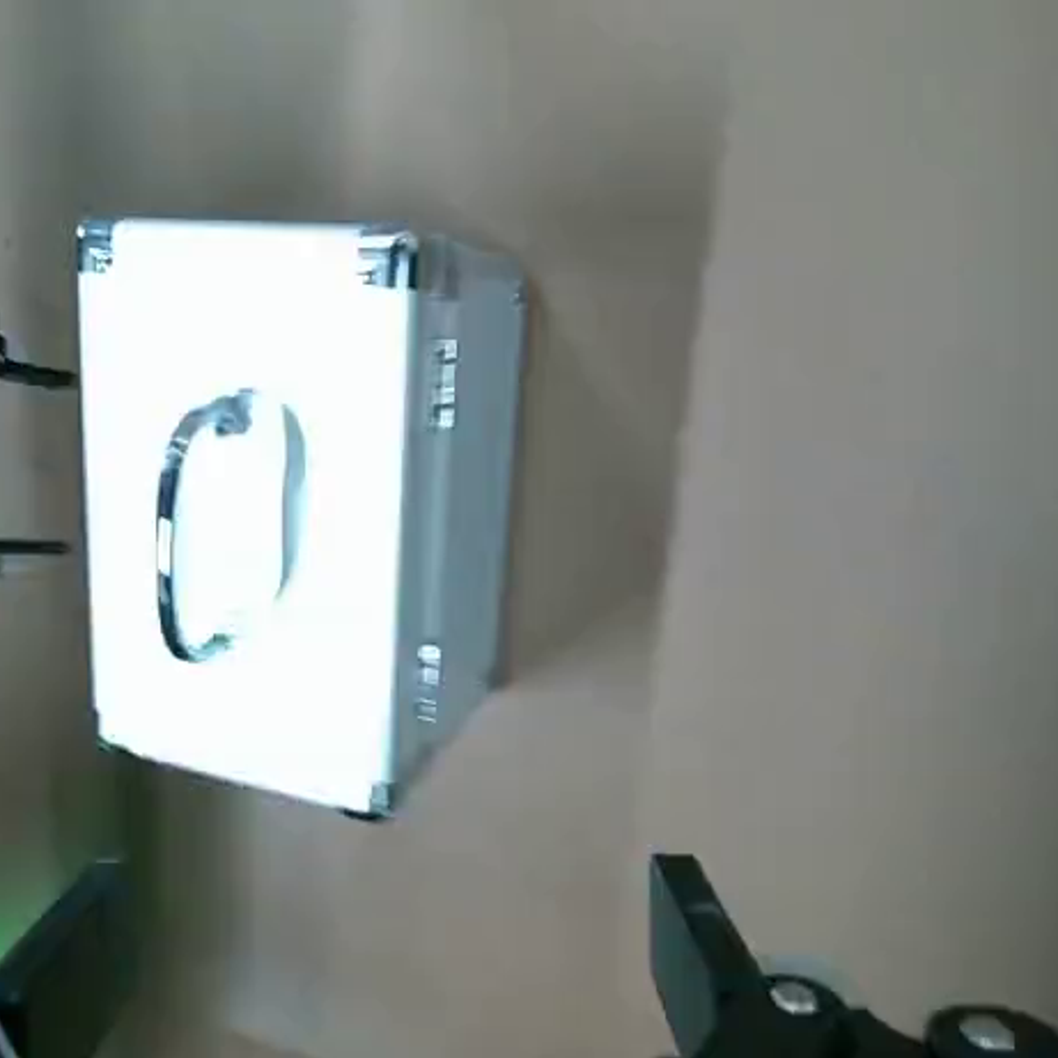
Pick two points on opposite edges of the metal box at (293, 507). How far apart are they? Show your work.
Actual span ≈ 24.2 cm
Endpoints: (285, 792), (302, 226)
Span in pixels = √((302 − 285)² + (792 − 226)²) = 566 px
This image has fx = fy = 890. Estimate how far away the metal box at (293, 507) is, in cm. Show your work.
Distance from the camera = focal length × actual span ÷ span in pixels = 890 × 24.2 ÷ 566 = 38.1 cm
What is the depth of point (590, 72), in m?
0.43
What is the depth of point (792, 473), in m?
0.44
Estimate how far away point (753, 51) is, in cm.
40.7
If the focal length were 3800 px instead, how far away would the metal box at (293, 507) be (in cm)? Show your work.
Distance from the camera = focal length × actual span ÷ span in pixels = 3800 × 24.2 ÷ 566 = 162.5 cm
